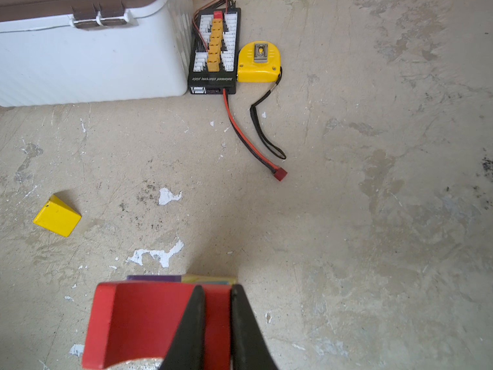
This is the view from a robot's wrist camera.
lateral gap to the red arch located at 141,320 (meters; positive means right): -0.031
